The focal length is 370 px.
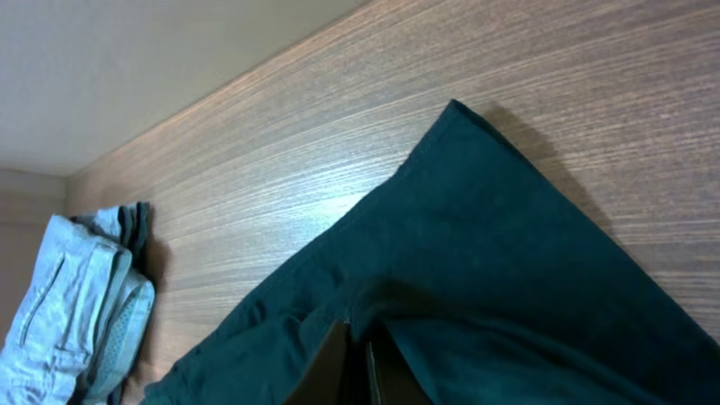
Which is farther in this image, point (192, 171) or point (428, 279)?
point (192, 171)

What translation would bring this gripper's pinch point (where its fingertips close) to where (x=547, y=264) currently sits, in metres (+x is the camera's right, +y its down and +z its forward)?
(0.105, 0.000, 0.105)

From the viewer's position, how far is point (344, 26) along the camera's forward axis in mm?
332

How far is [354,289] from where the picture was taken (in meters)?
0.271

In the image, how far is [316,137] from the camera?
0.339m

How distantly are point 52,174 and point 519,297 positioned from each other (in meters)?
0.944

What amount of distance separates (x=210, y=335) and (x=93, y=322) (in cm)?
18.9

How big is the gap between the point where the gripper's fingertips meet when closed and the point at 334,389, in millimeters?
36

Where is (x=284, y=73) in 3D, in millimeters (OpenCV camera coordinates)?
(-75, -133, 378)

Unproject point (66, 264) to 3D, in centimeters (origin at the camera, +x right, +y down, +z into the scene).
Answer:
(-37.6, 8.3, 47.0)

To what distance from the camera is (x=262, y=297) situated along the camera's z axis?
0.337m

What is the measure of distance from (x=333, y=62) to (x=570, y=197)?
0.755ft

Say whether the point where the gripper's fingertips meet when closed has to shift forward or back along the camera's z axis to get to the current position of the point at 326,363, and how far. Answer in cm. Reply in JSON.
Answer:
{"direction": "back", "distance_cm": 2.8}

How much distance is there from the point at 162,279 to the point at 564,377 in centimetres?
47.2

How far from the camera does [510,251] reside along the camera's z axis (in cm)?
21.1

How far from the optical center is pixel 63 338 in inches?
17.71

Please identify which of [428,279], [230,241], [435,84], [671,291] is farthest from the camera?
[230,241]

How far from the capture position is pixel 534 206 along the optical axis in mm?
206

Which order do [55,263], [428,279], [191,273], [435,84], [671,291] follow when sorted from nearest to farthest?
[671,291] → [428,279] → [435,84] → [191,273] → [55,263]

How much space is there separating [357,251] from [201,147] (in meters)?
0.289

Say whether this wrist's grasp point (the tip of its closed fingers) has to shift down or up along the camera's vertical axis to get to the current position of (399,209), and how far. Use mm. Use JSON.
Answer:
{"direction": "up", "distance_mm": 29}

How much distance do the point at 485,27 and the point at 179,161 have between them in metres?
0.414

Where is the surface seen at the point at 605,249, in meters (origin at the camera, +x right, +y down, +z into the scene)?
(0.129, 0.025, 0.188)

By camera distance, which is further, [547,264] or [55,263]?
[55,263]

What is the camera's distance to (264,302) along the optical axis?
0.335 m

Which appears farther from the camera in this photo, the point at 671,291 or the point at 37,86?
the point at 37,86

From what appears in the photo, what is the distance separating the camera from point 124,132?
56.5 centimetres
